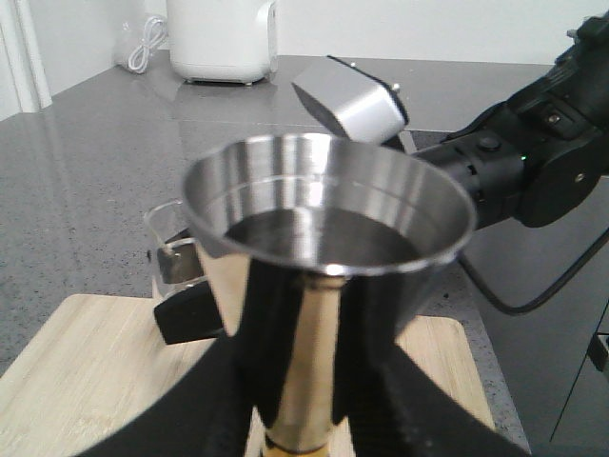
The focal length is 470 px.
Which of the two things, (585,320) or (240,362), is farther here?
(585,320)

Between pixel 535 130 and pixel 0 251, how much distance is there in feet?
1.371

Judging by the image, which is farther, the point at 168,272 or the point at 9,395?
the point at 9,395

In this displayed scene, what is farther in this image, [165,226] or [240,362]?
[165,226]

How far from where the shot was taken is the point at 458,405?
2.80 inches

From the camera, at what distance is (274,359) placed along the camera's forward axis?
0.077 m

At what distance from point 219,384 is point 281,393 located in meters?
0.013

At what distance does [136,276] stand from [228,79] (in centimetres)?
59.9

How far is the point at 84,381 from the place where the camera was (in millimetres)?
264

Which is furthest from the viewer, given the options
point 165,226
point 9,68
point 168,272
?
point 9,68

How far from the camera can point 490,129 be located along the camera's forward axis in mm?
280

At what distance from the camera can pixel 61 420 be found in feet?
0.793

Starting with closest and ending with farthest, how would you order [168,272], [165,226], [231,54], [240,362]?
[240,362], [168,272], [165,226], [231,54]

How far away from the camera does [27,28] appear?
2.319 ft

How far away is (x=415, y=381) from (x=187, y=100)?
0.799 m

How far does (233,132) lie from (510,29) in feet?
2.745

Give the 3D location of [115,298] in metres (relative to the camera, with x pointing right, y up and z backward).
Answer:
(-0.131, -0.061, -0.325)

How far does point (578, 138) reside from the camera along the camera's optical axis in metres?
0.259

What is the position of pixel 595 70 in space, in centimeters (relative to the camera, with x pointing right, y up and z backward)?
(15.9, 7.6, -25.9)

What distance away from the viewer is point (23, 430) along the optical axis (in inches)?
9.24

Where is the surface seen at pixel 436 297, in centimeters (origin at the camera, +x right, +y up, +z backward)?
(10.3, -6.9, -37.0)

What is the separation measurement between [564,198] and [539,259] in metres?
0.614

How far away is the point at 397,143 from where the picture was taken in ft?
0.824
